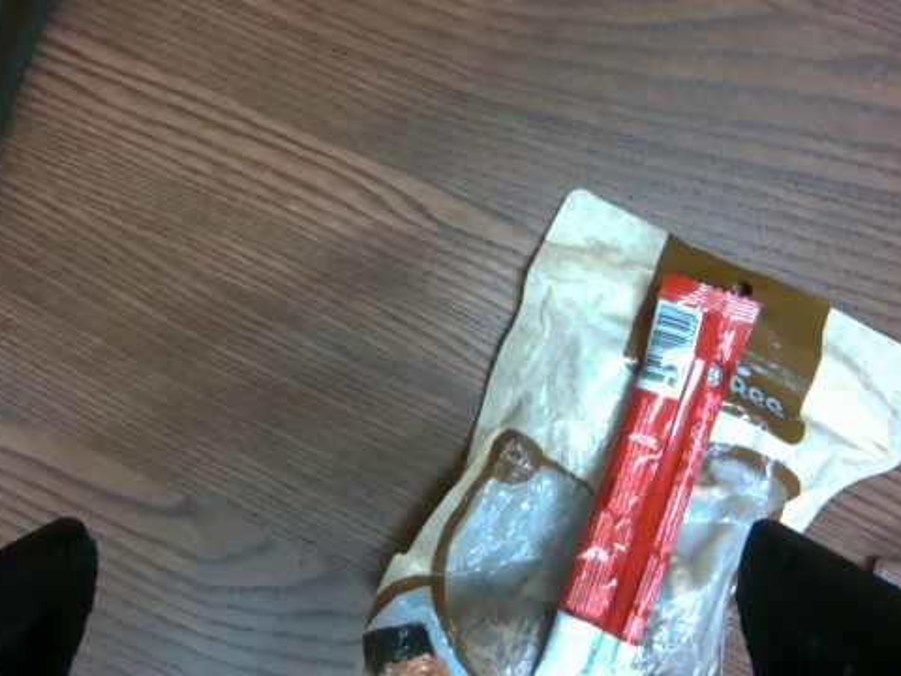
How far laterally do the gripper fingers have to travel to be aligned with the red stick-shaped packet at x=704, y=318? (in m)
0.10 meters to the right, roughly.
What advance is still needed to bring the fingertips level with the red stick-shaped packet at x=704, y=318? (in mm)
Estimated 123 millimeters.
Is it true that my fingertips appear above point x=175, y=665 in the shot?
Yes.
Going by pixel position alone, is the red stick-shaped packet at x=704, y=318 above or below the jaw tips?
In the photo, the red stick-shaped packet at x=704, y=318 is above the jaw tips.
